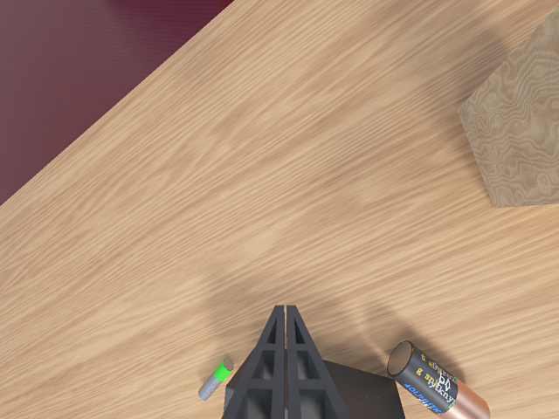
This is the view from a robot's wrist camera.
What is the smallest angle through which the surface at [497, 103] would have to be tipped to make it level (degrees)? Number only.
90
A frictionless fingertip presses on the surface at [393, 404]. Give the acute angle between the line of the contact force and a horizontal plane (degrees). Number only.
0
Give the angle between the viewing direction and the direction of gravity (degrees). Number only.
18
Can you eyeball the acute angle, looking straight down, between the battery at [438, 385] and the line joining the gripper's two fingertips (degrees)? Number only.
36
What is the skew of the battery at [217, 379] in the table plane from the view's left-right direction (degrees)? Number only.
51
